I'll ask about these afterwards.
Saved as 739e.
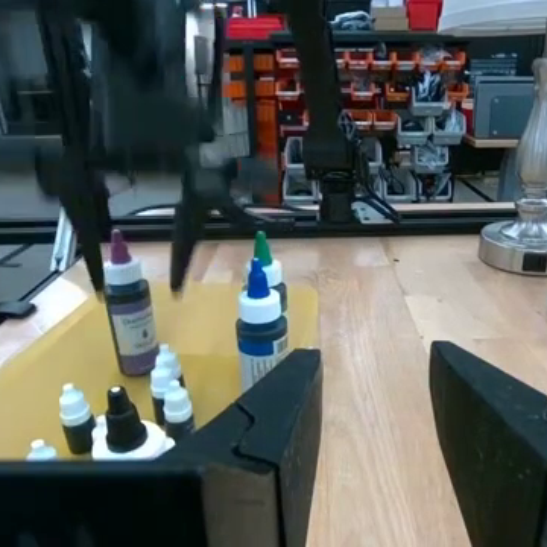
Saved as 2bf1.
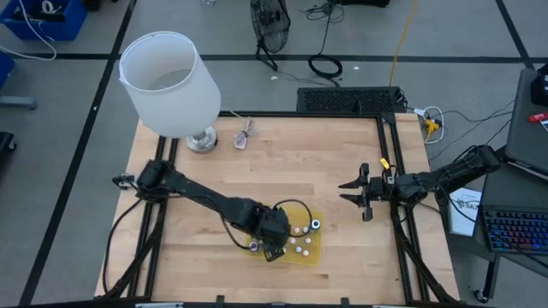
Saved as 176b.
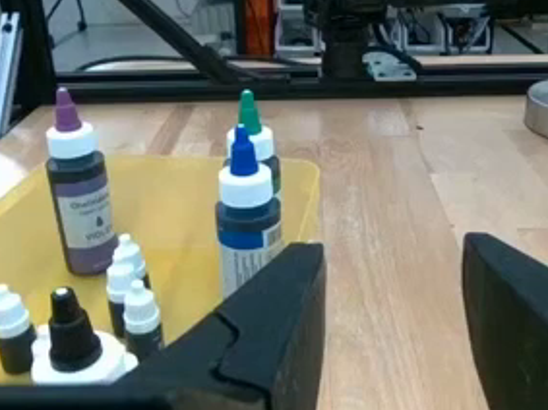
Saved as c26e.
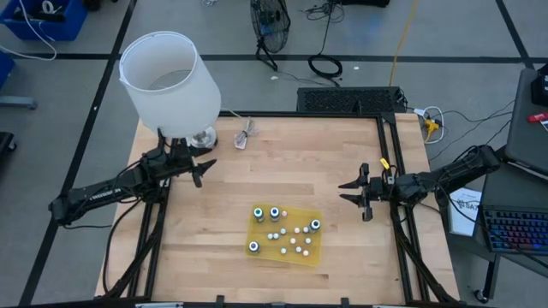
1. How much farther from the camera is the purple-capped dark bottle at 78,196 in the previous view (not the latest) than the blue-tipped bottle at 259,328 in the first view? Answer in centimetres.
10.1 cm.
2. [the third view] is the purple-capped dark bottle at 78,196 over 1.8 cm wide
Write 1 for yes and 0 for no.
1
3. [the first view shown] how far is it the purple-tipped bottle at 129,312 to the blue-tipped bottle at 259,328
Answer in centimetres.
15.3 cm.
